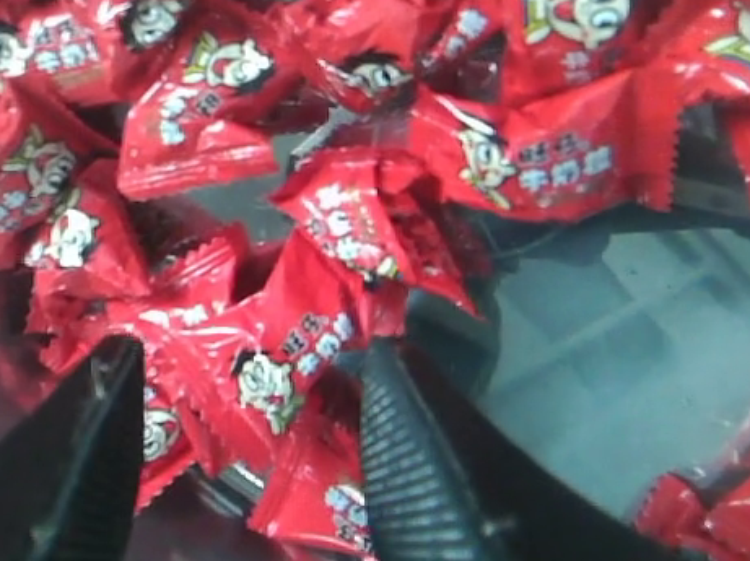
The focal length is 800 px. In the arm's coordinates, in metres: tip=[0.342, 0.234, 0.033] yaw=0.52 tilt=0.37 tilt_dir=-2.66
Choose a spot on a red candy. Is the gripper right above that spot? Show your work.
Red candy: pixel (272, 368)
Where the gripper would land: (306, 317)
Gap right in the image ≈ -0.004 m
Gap up in the image ≈ -0.008 m
Image right, in the arm's axes = (cos(yaw), sin(yaw)) = (cos(0.52), sin(0.52)) = (0.868, 0.497)
Image up, in the arm's axes = (-sin(yaw), cos(yaw)) = (-0.497, 0.868)
Move = gap right * image right + gap up * image up = -0.004 * (0.868, 0.497) + (-0.008) * (-0.497, 0.868) = (0.001, -0.009) m
Goal = tip + move = (0.342, 0.234) + (0.001, -0.009) = (0.343, 0.225) m
Length of the move = sqrt(0.001^2 + (-0.009)^2) = 0.009 m
Lined up (within 0.02 m)? 0.009 < 0.02, so yes
